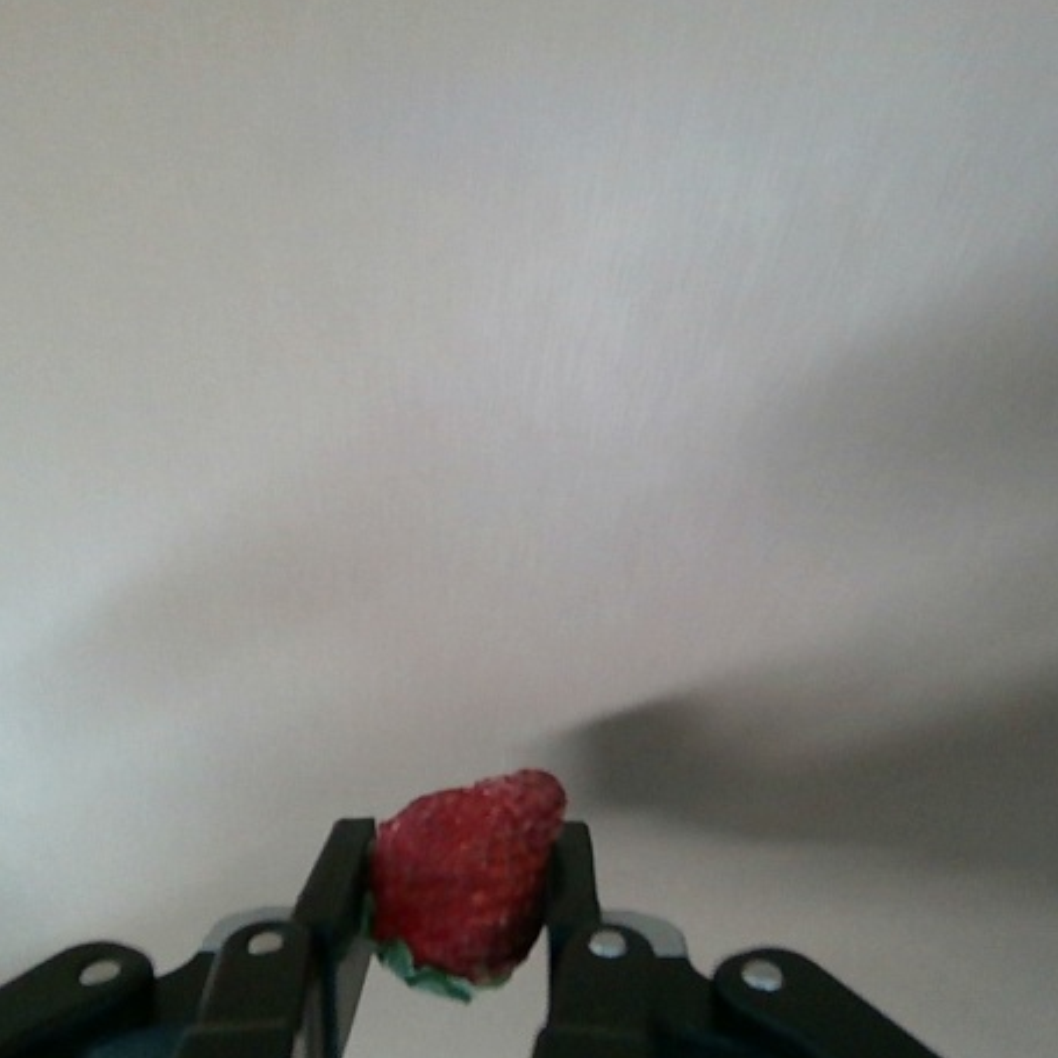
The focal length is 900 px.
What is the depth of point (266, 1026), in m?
0.096
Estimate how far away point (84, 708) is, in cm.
26.1
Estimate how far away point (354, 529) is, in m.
0.204
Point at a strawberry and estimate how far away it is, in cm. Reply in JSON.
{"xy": [459, 863], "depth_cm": 13.5}
